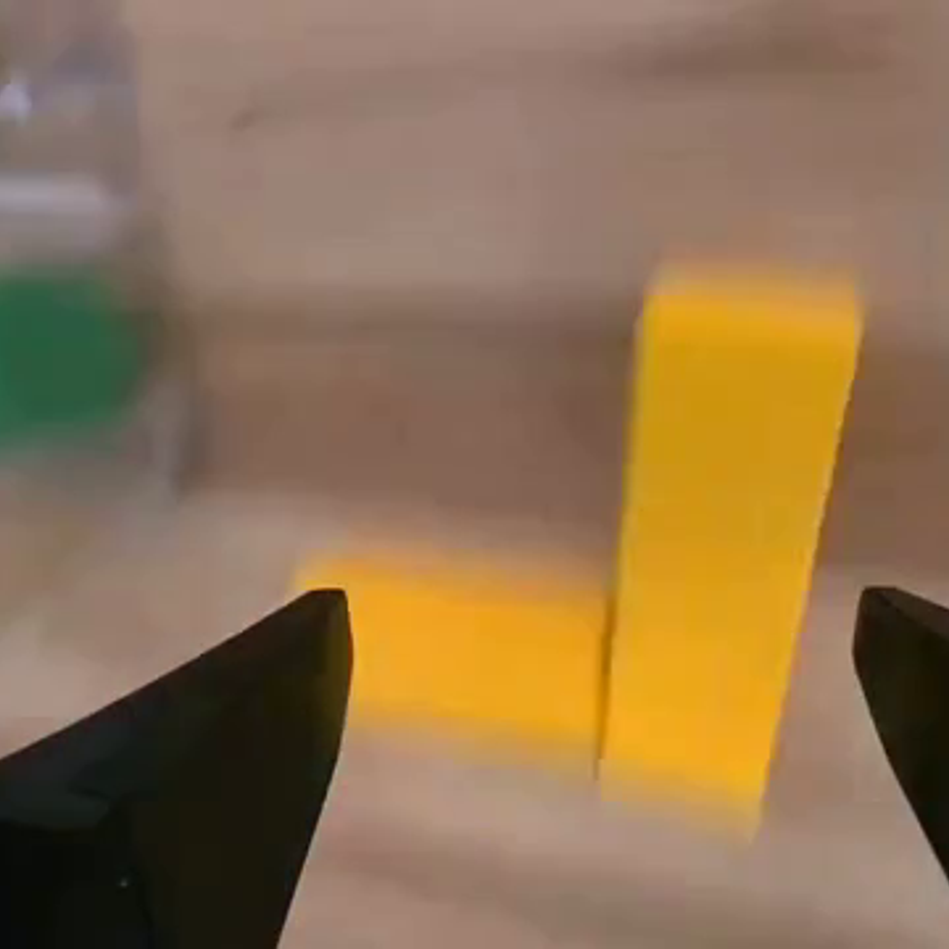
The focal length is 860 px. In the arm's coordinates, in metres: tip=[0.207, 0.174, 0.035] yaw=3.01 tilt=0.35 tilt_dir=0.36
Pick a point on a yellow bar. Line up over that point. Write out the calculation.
Yellow bar: pixel (731, 528)
Going straight down, the gripper lands at: (660, 509)
Error right in the picture ≈ 0.010 m
Error up in the picture ≈ -0.002 m
Picture right, in the arm's axes = (cos(yaw), sin(yaw)) = (cos(3.01), sin(3.01)) = (-0.991, 0.131)
Picture up, in the arm's axes = (-sin(yaw), cos(yaw)) = (-0.131, -0.991)
Move = error right × picture right + error up × picture up = 0.010 × (-0.991, 0.131) + (-0.002) × (-0.131, -0.991) = (-0.010, 0.003) m
Goal = tip + move = (0.207, 0.174) + (-0.010, 0.003) = (0.197, 0.177) m
Length of the move = √((-0.010)² + 0.003²) = 0.010 m
Lined up before the move (within 0.02 m)? 0.010 < 0.02, so yes
